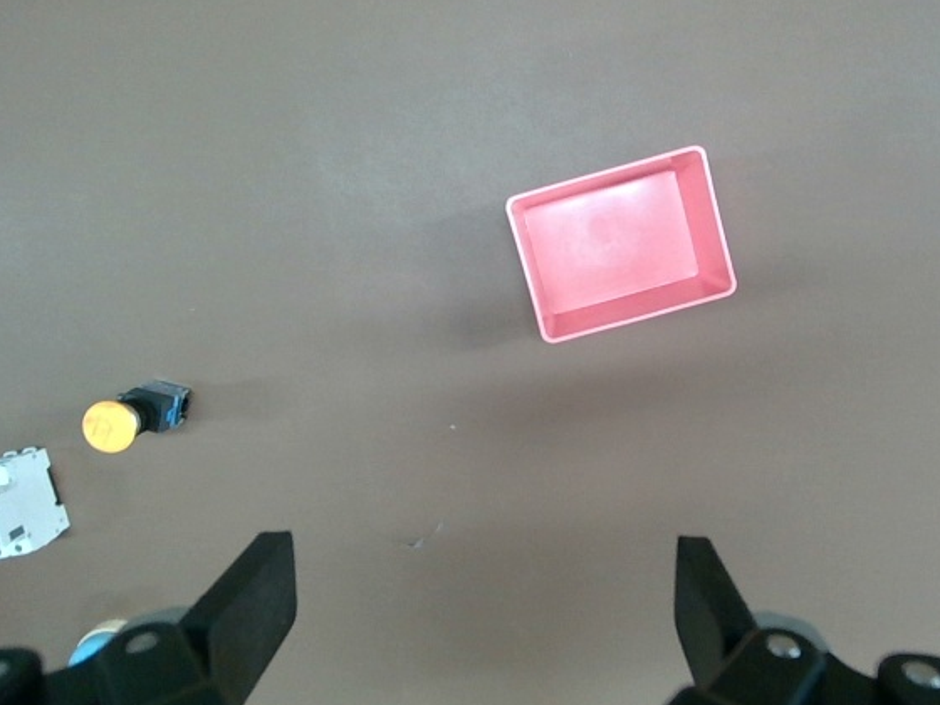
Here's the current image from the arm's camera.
Query: In terms of the image's left and right, which way does the pink bin located at (621, 245) go to reach the yellow button located at (111, 422)?
Result: Left
Query: The yellow button located at (111, 422) narrower than 6.2 cm? Reply YES or NO.
Result: YES
Query: in the photo, does the pink bin located at (621, 245) have to go down or up to get to the yellow button located at (111, 422)?
Result: Down
